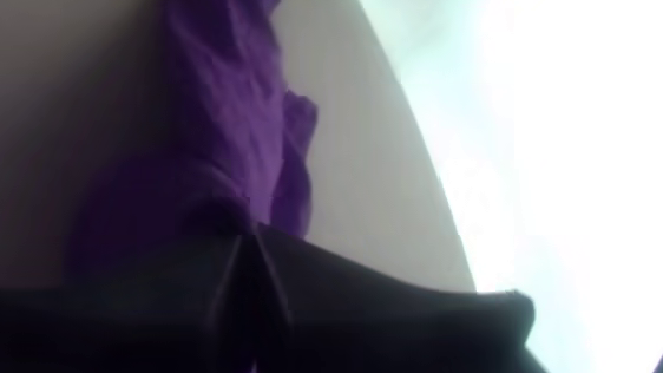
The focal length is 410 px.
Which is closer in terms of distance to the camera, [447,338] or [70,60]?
[447,338]

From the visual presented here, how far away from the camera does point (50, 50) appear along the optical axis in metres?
0.27

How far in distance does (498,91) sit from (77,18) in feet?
2.21

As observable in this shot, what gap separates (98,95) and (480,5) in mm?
717

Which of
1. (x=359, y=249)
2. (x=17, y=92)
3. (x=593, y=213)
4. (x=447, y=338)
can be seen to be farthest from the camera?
(x=593, y=213)

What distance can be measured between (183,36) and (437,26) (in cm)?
62.8

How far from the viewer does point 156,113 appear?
320 mm

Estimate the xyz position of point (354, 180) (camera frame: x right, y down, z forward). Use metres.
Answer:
(0.027, -0.007, 0.468)

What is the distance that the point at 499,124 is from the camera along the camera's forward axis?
0.69 metres

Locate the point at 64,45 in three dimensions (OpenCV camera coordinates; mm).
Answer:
(-228, -118, 278)

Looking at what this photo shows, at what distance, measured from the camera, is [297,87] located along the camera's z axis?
0.48m

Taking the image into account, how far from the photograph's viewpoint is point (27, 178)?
0.22 metres

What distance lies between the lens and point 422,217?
53.5cm

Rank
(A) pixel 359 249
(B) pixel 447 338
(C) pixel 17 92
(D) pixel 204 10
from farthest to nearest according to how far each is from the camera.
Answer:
1. (A) pixel 359 249
2. (D) pixel 204 10
3. (C) pixel 17 92
4. (B) pixel 447 338

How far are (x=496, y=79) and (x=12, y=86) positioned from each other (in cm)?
73.3

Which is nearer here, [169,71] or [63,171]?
[63,171]

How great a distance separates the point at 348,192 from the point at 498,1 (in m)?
0.53

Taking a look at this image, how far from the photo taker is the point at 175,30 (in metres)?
0.32

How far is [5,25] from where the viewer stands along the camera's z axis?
24.0 centimetres

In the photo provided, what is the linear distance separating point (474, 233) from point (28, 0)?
736 millimetres

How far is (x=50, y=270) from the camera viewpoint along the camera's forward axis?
0.21 m

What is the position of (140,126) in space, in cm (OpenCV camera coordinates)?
(-15.5, -4.7, 30.3)

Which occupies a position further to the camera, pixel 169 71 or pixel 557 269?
pixel 557 269
